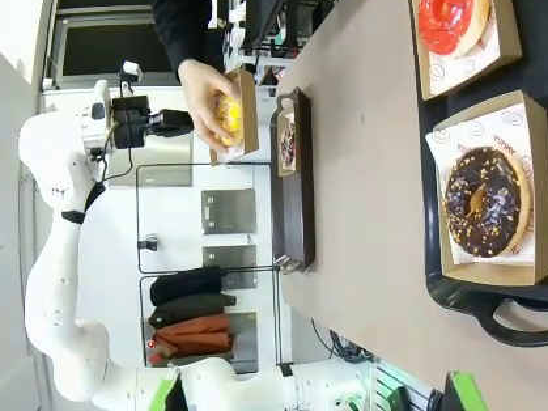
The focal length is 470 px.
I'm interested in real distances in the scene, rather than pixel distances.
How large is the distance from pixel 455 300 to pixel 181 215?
4008 mm

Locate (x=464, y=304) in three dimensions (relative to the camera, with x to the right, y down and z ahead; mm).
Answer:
(180, 91, 417)

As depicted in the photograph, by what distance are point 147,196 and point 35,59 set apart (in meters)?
1.654

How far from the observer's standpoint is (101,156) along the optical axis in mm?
796

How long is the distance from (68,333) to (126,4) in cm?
418.3

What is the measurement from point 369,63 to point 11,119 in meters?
3.611

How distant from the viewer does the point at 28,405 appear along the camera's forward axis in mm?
3353

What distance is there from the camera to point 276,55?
10.280 feet

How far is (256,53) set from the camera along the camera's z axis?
120.68 inches

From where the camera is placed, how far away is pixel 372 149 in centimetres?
67.6

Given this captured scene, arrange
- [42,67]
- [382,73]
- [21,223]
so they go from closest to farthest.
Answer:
1. [382,73]
2. [21,223]
3. [42,67]

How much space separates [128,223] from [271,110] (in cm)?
169.5

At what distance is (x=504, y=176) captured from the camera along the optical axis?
13.53 inches

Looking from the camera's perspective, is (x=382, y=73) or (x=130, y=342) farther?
(x=130, y=342)

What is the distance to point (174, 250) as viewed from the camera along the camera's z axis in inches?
167.94

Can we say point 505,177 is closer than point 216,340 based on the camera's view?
Yes

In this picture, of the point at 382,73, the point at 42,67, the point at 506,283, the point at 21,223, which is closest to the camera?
the point at 506,283

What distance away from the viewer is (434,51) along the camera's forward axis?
1.418ft

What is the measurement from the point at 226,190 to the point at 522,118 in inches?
163.78

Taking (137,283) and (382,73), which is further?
(137,283)

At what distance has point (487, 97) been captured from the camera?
407 millimetres

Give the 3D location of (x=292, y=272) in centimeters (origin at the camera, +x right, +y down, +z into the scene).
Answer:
(4.2, 15.5, 109.1)

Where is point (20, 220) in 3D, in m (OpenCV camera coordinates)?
(-2.166, 0.083, 3.668)
